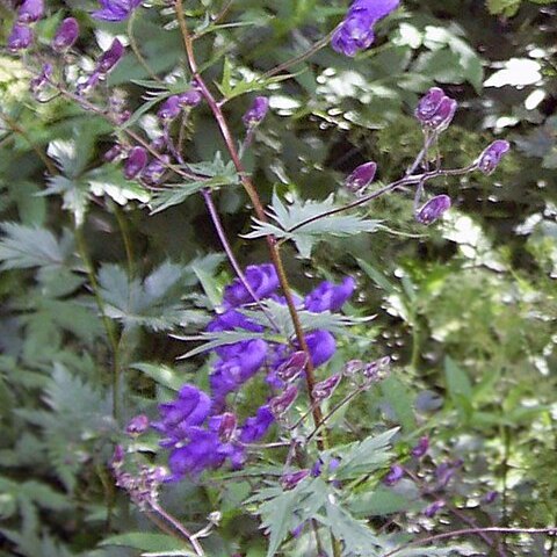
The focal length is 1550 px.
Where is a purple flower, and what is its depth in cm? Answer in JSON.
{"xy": [237, 368], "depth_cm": 75.6}
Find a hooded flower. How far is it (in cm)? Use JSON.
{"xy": [255, 282], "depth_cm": 76.9}
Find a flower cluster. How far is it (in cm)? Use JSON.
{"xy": [234, 367], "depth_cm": 75.7}
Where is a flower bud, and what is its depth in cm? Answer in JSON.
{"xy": [435, 109], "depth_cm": 69.3}
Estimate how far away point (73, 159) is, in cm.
91.1
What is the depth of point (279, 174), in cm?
91.3
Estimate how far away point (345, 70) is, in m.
0.91
